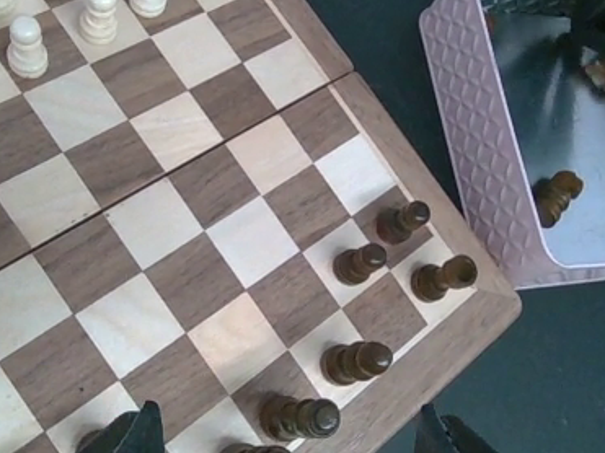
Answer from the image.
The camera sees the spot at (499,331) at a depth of 302 mm.
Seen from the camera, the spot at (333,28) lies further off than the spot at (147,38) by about 69 mm.
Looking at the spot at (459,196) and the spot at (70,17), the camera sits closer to the spot at (70,17).
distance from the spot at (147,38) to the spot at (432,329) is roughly 182 mm
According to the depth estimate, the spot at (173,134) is 272 mm from the camera.
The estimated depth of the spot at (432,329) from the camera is 289 mm.
